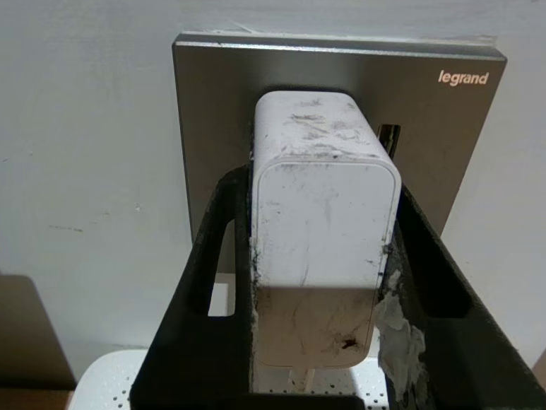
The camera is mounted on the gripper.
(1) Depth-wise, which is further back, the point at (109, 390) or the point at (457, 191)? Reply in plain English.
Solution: Looks like the point at (109, 390).
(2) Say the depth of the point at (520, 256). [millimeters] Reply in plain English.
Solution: It's 173 millimeters away.
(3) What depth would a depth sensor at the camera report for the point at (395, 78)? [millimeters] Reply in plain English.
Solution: Somewhere near 120 millimeters.
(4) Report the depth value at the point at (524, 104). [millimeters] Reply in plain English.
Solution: Maybe 132 millimeters.
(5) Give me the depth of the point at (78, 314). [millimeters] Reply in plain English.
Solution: Roughly 210 millimeters.
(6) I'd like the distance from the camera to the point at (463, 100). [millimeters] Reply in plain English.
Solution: I'd estimate 124 millimeters.
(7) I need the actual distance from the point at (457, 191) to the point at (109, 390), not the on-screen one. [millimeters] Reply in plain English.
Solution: It's about 175 millimeters.
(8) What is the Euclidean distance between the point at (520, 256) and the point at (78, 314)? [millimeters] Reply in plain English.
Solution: approx 189 millimeters
